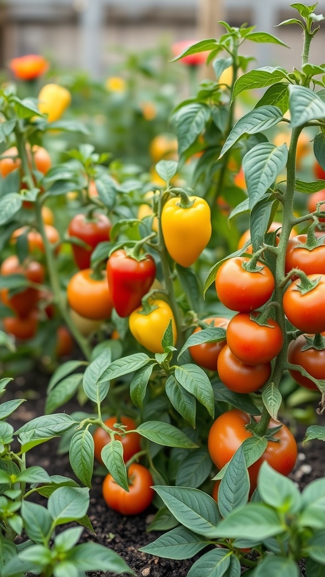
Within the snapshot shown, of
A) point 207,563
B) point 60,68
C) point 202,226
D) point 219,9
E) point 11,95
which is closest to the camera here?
point 207,563

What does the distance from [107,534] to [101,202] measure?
71cm

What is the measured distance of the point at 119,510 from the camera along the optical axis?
44.8 inches

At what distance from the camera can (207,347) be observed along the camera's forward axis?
102 centimetres

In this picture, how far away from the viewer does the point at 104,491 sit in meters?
1.15

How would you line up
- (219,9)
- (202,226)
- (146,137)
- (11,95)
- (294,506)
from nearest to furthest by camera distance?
(294,506) < (202,226) < (11,95) < (219,9) < (146,137)

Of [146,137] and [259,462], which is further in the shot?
[146,137]

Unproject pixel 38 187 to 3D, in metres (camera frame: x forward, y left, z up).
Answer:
(1.34, 0.29, 0.24)

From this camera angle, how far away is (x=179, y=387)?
97 cm

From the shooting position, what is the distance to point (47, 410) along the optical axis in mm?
1187

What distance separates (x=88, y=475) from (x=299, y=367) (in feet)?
1.25

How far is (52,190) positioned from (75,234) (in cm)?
13

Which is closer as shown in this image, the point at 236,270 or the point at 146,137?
the point at 236,270

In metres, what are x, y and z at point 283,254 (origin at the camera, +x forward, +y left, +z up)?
(0.89, -0.19, 0.05)

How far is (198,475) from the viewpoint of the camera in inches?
40.5

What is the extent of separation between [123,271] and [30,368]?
88 cm

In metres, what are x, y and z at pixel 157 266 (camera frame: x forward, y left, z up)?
(1.13, 0.01, 0.04)

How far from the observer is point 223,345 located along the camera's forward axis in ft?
3.36

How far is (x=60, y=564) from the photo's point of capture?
2.32 ft

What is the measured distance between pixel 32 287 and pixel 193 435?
714mm

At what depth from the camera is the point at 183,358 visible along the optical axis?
3.51 ft

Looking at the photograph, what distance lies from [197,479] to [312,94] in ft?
2.22

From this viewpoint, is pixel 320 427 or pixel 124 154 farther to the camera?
pixel 124 154
